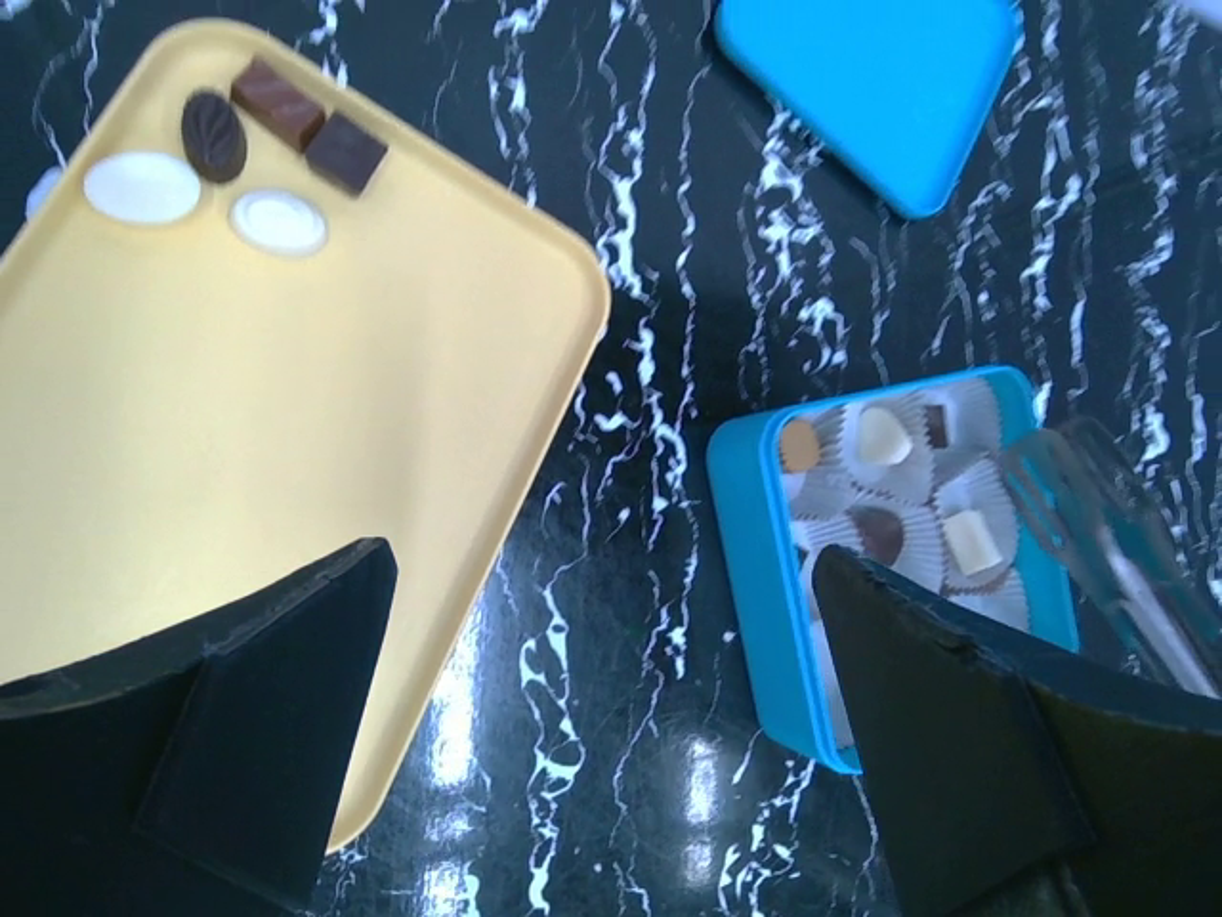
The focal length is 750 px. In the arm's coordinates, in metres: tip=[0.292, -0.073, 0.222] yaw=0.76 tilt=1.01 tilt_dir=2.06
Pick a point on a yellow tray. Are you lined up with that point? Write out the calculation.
Yellow tray: pixel (222, 411)
Where the gripper would land if lowered vertically: (428, 544)
Error right in the image ≈ -0.088 m
Error up in the image ≈ 0.054 m
Image right, in the arm's axes = (cos(yaw), sin(yaw)) = (cos(0.76), sin(0.76)) = (0.725, 0.689)
Image up, in the arm's axes = (-sin(yaw), cos(yaw)) = (-0.689, 0.725)
Move = error right · image right + error up · image up = -0.088 · (0.725, 0.689) + 0.054 · (-0.689, 0.725) = (-0.101, -0.021) m
New position = tip + move = (0.292, -0.073) + (-0.101, -0.021) = (0.191, -0.094) m
Length of the move = √((-0.101)² + (-0.021)²) = 0.103 m
Lined up (within 0.02 m)? 0.103 ≥ 0.02, so no
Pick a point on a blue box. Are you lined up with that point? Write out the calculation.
Blue box: pixel (745, 469)
Where the gripper would land if lowered vertically: (428, 544)
Error right in the image ≈ 0.148 m
Error up in the image ≈ 0.039 m
Image right, in the arm's axes = (cos(yaw), sin(yaw)) = (cos(0.76), sin(0.76)) = (0.725, 0.689)
Image up, in the arm's axes = (-sin(yaw), cos(yaw)) = (-0.689, 0.725)
Move = error right · image right + error up · image up = 0.148 · (0.725, 0.689) + 0.039 · (-0.689, 0.725) = (0.080, 0.130) m
New position = tip + move = (0.292, -0.073) + (0.080, 0.130) = (0.372, 0.057) m
Length of the move = √(0.080² + 0.130²) = 0.153 m
Lined up (within 0.02 m)? 0.153 ≥ 0.02, so no
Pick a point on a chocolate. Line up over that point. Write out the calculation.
Chocolate: pixel (260, 90)
Where the gripper would land if lowered vertically: (428, 544)
Error right in the image ≈ -0.080 m
Error up in the image ≈ 0.188 m
Image right, in the arm's axes = (cos(yaw), sin(yaw)) = (cos(0.76), sin(0.76)) = (0.725, 0.689)
Image up, in the arm's axes = (-sin(yaw), cos(yaw)) = (-0.689, 0.725)
Move = error right · image right + error up · image up = -0.080 · (0.725, 0.689) + 0.188 · (-0.689, 0.725) = (-0.188, 0.081) m
New position = tip + move = (0.292, -0.073) + (-0.188, 0.081) = (0.104, 0.008) m
Length of the move = √((-0.188)² + 0.081²) = 0.205 m
Lined up already (within 0.02 m)? 0.205 ≥ 0.02, so no
